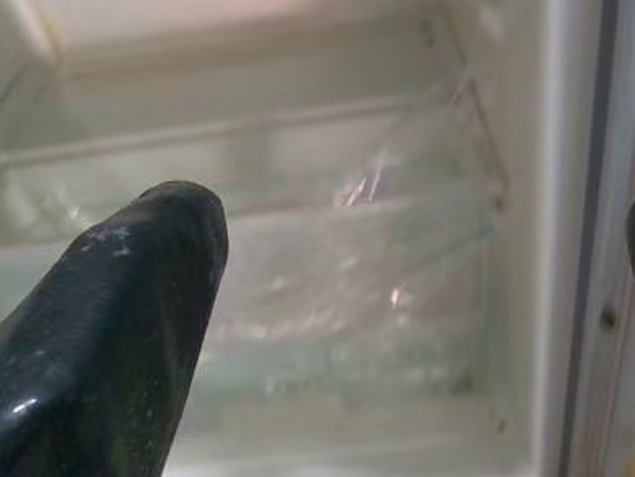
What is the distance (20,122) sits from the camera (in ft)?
1.889

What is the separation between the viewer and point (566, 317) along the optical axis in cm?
33.4

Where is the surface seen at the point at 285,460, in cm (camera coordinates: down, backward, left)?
(17.3, -53.9, 2.4)

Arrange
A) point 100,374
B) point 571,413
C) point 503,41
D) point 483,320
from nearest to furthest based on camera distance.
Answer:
point 100,374 < point 503,41 < point 571,413 < point 483,320

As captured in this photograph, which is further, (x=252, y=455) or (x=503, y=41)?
(x=252, y=455)

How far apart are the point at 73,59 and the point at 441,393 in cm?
45.1

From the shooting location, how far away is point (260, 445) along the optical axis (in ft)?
1.808

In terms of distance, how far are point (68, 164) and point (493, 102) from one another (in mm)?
356

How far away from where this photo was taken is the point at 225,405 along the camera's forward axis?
0.575m

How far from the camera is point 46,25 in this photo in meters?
0.609

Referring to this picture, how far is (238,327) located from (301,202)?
134 mm

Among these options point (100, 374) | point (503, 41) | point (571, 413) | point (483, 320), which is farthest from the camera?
point (483, 320)

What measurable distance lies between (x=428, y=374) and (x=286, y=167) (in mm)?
207

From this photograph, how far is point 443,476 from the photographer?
50.1 centimetres

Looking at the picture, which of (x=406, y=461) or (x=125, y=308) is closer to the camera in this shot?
(x=125, y=308)

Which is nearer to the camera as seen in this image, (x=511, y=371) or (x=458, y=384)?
(x=511, y=371)

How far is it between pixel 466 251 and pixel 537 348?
101mm

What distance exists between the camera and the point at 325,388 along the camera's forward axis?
56.2cm

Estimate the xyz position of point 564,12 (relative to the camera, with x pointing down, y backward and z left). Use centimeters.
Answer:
(-8.1, -22.3, -8.9)

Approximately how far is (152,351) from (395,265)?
0.391m

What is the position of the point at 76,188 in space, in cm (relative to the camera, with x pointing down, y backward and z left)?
(-4.1, -55.4, 19.2)

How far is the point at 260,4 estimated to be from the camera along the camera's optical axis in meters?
0.587

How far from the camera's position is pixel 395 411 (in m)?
0.542
